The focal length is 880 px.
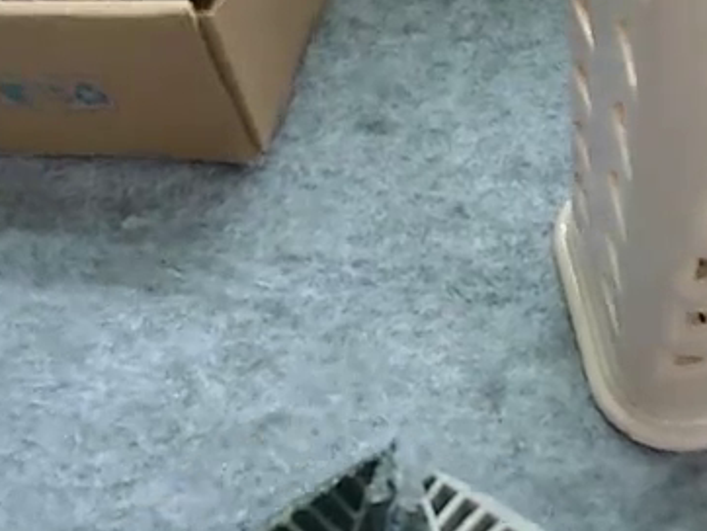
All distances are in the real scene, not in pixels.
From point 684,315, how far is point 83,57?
0.153 metres

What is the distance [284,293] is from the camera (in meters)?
0.216

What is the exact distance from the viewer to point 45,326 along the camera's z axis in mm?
226

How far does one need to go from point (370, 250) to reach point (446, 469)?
0.201ft

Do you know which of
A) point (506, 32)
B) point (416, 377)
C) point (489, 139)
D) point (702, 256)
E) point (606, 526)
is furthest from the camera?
point (506, 32)

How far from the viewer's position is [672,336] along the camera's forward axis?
0.463ft

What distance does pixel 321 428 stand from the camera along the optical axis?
0.193 metres

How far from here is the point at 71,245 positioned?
24.0 centimetres

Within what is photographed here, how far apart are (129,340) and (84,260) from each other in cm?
3.0

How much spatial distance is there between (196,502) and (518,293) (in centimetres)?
8.5

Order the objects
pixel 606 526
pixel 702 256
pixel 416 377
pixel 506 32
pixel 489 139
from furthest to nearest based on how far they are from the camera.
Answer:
pixel 506 32
pixel 489 139
pixel 416 377
pixel 606 526
pixel 702 256

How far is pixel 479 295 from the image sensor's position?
20.4 centimetres

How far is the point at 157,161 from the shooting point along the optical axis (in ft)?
0.823

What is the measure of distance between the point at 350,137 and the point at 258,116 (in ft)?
0.083

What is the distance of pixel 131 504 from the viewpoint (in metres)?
0.193

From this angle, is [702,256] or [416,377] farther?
[416,377]

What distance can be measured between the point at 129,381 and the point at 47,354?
24 millimetres

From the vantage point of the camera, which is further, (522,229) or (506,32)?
(506,32)

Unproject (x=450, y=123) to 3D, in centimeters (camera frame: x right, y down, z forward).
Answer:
(2.6, -3.7, 23.6)

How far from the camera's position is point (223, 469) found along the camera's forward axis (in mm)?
192

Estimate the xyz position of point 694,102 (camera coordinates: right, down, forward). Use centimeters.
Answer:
(3.9, -1.9, 10.0)

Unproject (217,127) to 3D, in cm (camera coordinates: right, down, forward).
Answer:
(-3.4, -3.4, 23.0)
